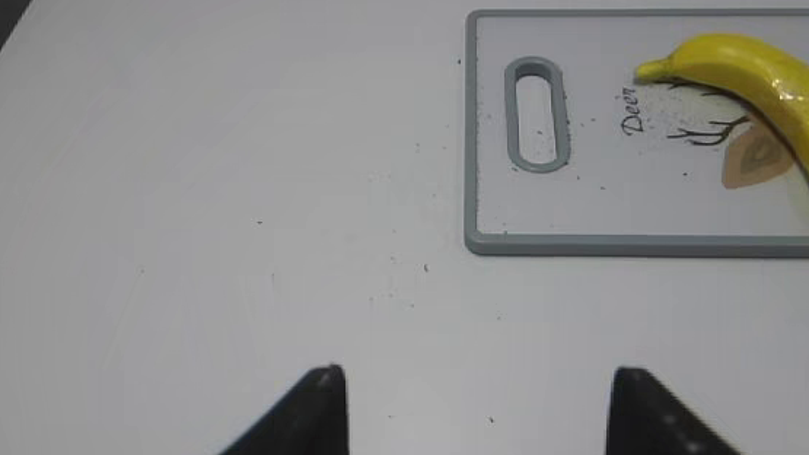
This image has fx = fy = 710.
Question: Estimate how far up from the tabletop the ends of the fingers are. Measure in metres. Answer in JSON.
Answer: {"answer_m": 0.219}

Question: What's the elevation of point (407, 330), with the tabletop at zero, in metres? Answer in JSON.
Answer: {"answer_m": 0.000}

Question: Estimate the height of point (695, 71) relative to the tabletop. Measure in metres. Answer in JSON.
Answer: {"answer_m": 0.019}

